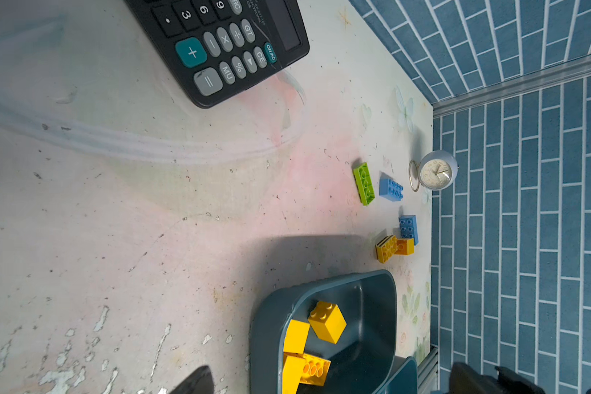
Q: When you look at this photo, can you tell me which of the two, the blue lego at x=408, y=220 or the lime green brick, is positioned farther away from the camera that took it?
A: The blue lego.
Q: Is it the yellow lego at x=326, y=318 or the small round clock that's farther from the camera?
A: The small round clock.
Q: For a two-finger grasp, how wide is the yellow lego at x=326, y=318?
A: 5 cm.
